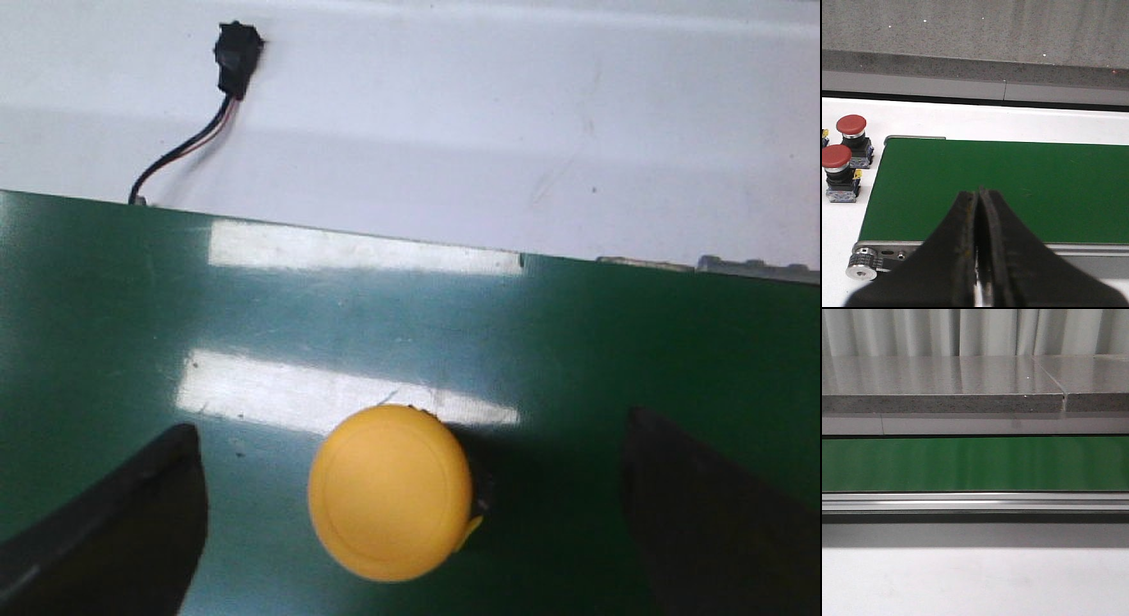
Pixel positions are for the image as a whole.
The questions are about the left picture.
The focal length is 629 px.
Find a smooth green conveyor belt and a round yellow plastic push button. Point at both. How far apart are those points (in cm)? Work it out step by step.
Smooth green conveyor belt: pixel (155, 310), depth ≈ 24.4 cm
Round yellow plastic push button: pixel (391, 491), depth ≈ 13.7 cm
Difference in the image plane ≈ 10.0 cm
Depth difference = 24.4 − 13.7 = 10.7 cm
Total distance = √(difference in the image plane² + depth difference²) = √(10.0² + 10.7²) = 14.6 cm
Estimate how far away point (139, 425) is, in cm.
23.4
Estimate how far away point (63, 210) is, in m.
0.261
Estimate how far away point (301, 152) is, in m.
0.329
